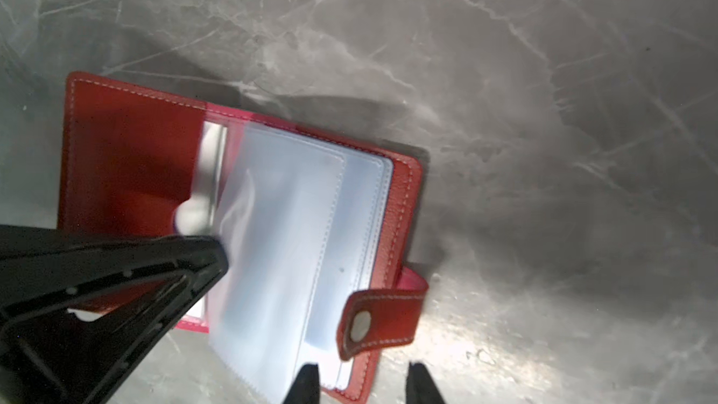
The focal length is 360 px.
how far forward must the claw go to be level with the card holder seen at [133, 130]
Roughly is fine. 0.09 m
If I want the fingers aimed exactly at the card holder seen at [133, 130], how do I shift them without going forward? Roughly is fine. Left: 0.09 m; up: 0.04 m
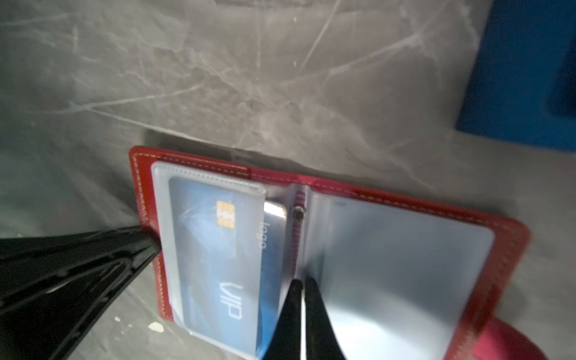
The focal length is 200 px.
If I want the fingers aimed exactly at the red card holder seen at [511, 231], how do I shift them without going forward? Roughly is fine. Right: 0.08 m; up: 0.04 m
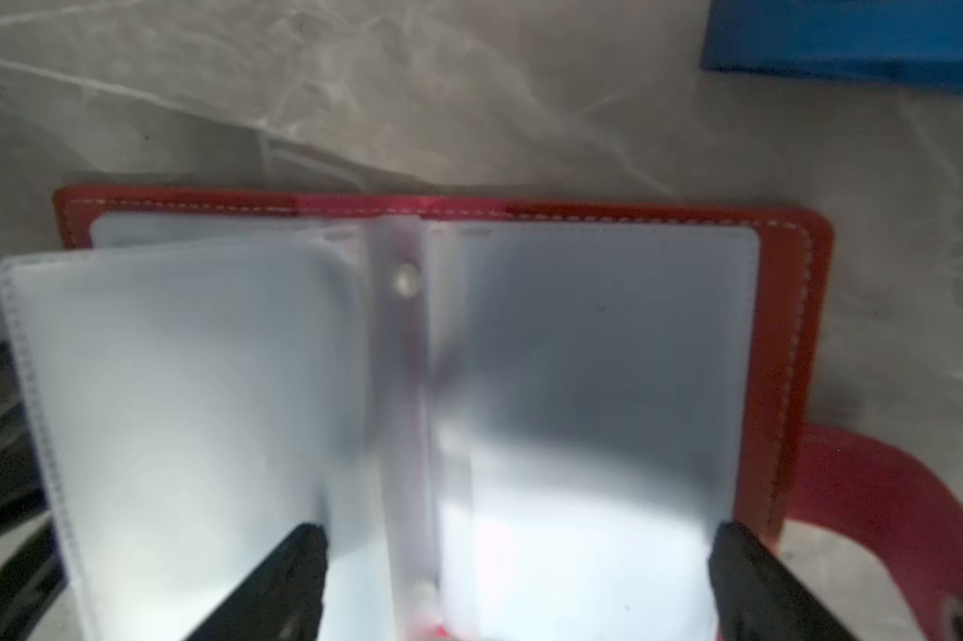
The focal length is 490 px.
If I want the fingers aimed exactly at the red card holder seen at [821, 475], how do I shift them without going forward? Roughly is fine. Right: 0.06 m; up: 0.01 m
